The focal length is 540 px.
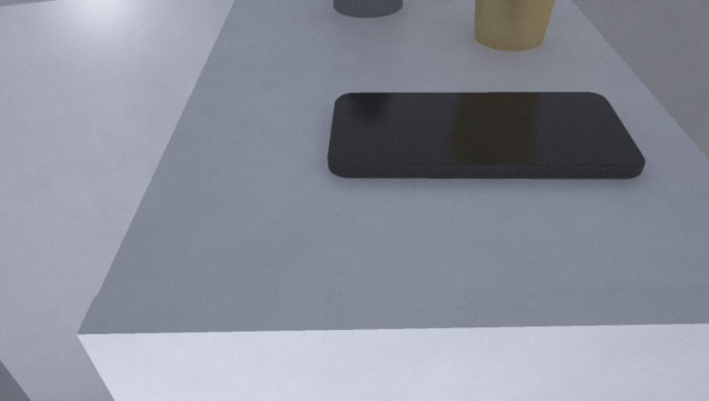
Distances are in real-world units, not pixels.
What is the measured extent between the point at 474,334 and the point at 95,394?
777 mm

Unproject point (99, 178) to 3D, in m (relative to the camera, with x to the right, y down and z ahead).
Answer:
(-0.274, -0.024, 0.586)

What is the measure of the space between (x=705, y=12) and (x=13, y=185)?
2713 mm

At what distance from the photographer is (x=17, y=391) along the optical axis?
1.81 metres

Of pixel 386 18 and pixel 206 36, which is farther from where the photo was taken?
pixel 206 36

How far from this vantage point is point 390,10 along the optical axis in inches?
16.58

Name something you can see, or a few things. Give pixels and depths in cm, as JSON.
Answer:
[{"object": "phone", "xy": [481, 136], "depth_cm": 27.4}]

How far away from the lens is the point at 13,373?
73.0 centimetres

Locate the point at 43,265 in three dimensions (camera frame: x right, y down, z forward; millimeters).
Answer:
(-363, 76, 635)

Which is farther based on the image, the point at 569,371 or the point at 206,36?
the point at 206,36

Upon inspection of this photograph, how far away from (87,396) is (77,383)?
0.114 feet

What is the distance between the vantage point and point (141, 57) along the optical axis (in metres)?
0.52

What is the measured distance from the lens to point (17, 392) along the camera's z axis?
5.938 ft

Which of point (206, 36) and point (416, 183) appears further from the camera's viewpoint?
point (206, 36)

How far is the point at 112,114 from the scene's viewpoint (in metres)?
0.55

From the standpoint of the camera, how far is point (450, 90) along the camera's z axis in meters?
0.33

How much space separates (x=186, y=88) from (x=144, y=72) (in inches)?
1.64

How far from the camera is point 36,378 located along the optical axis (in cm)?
74.7
